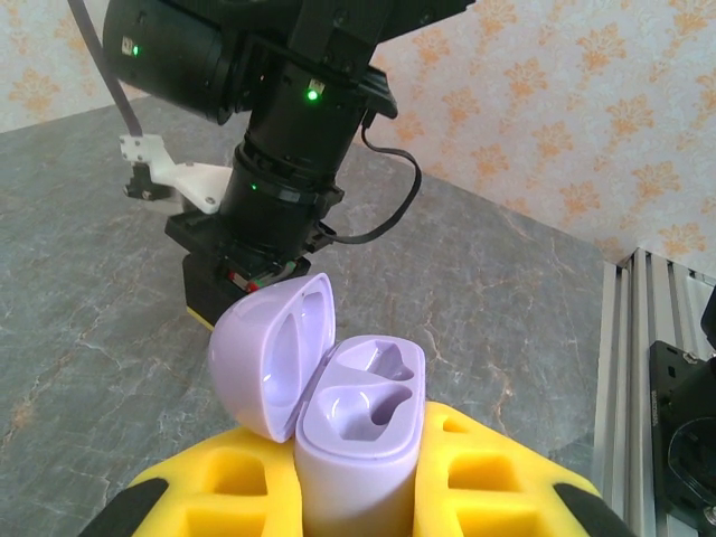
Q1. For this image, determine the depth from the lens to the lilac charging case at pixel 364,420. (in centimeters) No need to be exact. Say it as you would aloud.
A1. Eight centimetres.

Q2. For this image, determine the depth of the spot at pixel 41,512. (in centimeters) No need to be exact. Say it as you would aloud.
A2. Twenty-four centimetres.

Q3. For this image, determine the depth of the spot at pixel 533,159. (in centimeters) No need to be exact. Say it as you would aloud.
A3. Sixty-four centimetres.

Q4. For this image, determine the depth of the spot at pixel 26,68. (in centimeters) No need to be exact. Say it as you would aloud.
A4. Fifty-one centimetres.

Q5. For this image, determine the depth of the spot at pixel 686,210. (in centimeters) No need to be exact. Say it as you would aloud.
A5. Fifty-eight centimetres.

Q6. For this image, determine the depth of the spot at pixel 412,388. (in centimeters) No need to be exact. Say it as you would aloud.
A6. Eight centimetres.

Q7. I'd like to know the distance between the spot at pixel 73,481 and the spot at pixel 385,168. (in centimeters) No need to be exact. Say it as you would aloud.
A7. Fifty-three centimetres.

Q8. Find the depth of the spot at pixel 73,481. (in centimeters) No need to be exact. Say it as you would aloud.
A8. Twenty-six centimetres.

